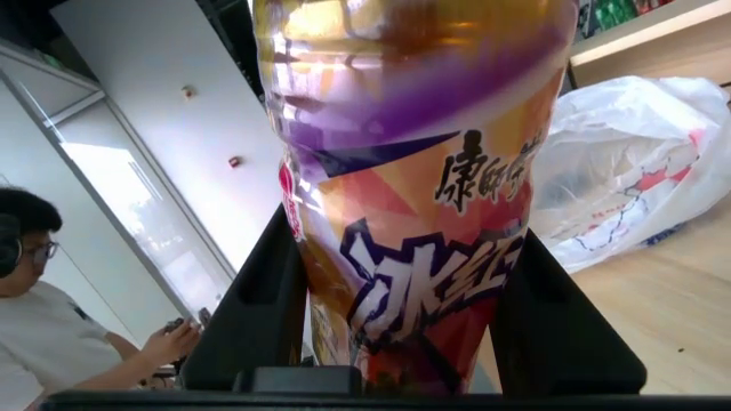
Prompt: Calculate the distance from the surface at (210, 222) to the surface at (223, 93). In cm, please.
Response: 128cm

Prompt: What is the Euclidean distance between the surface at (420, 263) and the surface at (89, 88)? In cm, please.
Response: 421cm

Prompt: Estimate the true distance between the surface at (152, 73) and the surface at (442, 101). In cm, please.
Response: 425cm

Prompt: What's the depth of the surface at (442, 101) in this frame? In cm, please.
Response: 6cm

